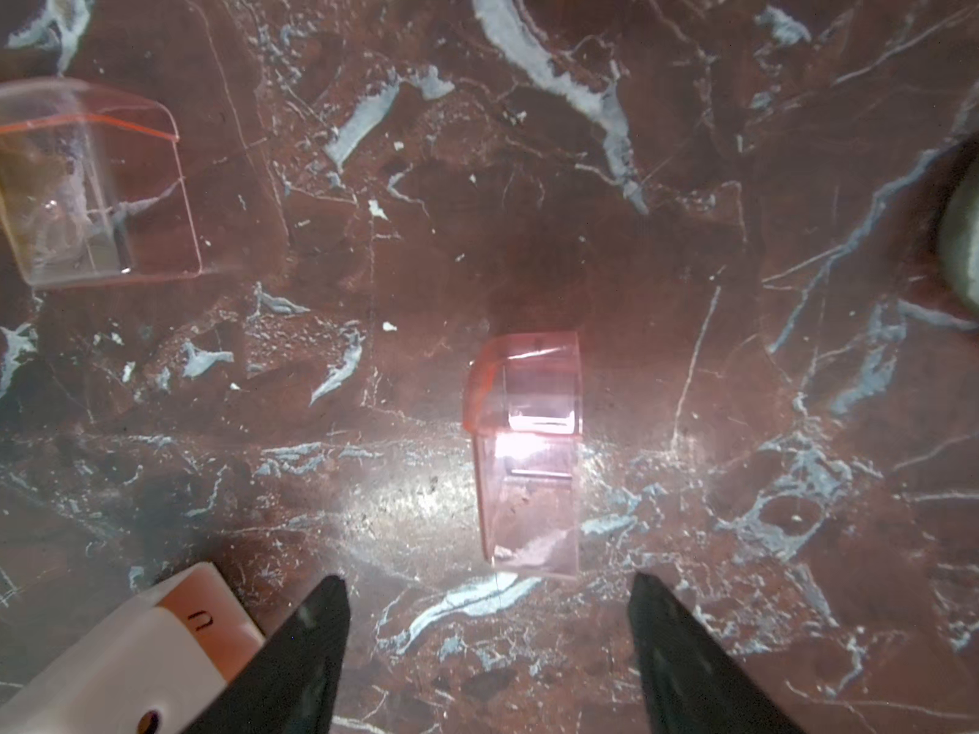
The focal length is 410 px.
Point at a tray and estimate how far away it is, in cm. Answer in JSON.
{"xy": [529, 457], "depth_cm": 16.6}
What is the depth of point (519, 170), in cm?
14.1
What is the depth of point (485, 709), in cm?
20.0
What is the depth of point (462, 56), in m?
0.14
